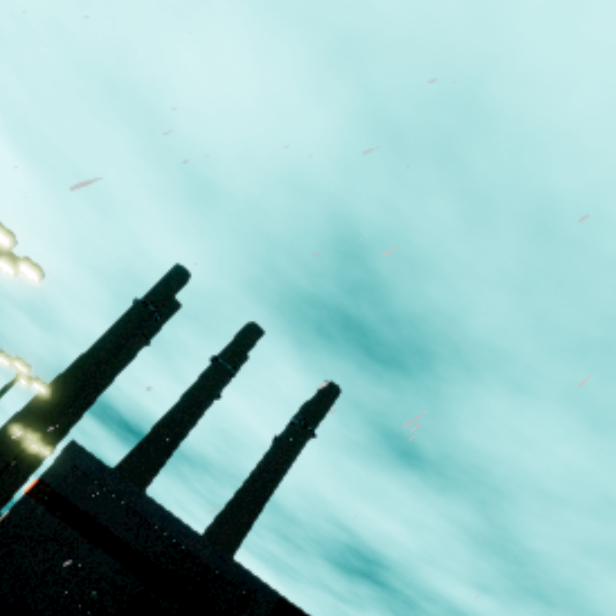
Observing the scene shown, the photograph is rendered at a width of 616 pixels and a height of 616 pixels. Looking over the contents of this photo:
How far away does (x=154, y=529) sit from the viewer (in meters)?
40.2

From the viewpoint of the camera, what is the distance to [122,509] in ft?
132

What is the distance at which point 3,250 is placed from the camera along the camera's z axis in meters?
21.1

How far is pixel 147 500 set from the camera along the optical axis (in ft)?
133
